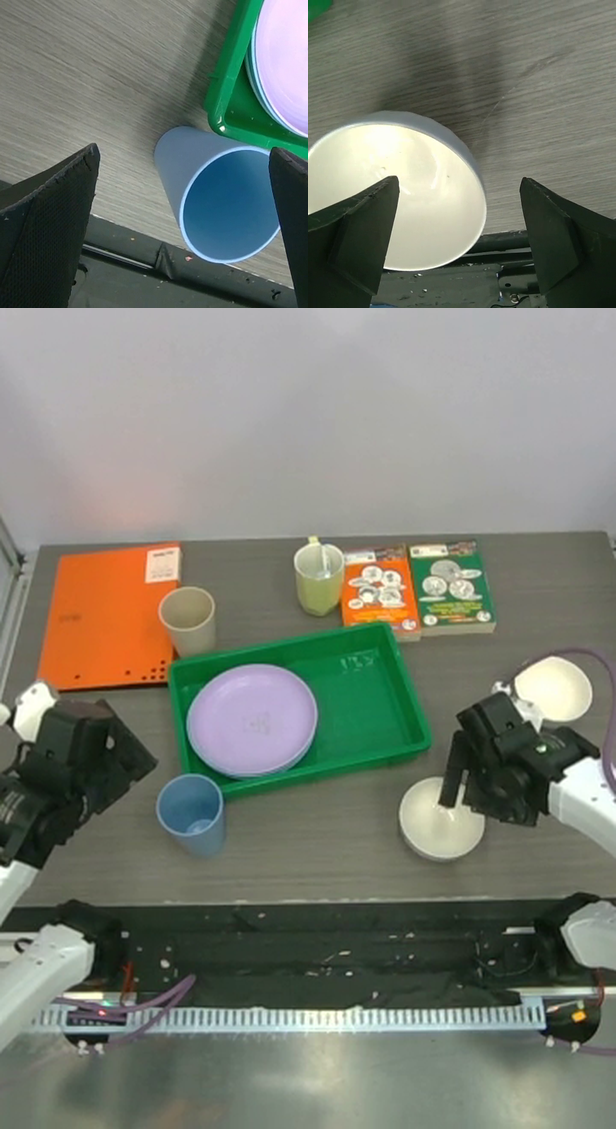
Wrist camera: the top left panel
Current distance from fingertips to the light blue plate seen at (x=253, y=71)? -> 0.173 meters
